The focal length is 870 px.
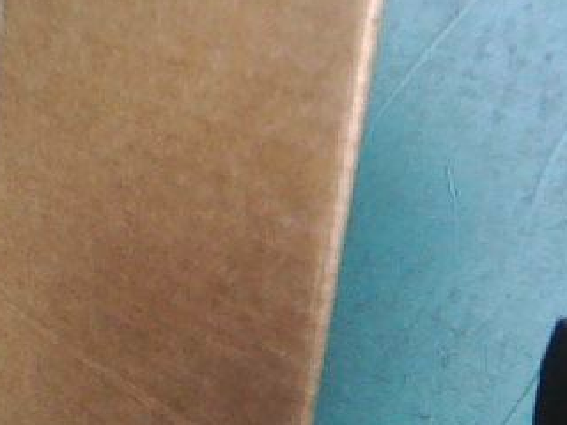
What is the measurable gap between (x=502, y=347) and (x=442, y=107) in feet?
0.228

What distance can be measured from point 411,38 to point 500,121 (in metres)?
0.033

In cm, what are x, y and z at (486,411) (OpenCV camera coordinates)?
(5.7, 5.6, 25.7)

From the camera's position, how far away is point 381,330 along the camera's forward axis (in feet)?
0.836

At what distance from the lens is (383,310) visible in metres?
0.254

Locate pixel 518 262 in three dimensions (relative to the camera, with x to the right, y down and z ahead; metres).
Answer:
(0.065, 0.014, 0.249)

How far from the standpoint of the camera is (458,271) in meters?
0.251

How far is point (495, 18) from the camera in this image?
0.239 metres

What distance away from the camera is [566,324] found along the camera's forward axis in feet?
0.397

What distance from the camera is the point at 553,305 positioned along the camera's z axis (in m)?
0.251

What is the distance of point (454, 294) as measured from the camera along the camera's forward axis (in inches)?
9.92

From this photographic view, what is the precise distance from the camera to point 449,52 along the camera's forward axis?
0.241m

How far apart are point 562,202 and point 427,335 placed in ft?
0.172

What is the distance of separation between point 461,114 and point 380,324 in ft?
0.209

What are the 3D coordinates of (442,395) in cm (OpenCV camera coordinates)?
(4.5, 5.2, 25.7)

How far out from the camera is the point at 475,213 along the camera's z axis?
248 mm
